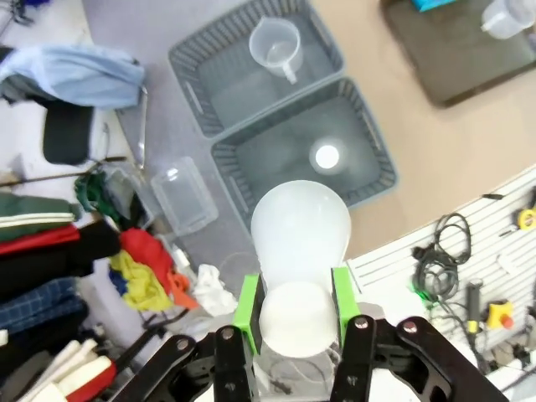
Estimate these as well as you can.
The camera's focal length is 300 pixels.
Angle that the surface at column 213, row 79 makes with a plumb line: 89°
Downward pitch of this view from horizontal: 74°
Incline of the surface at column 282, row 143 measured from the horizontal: 1°
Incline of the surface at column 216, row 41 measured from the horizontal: 87°
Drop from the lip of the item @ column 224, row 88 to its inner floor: 11.0 cm
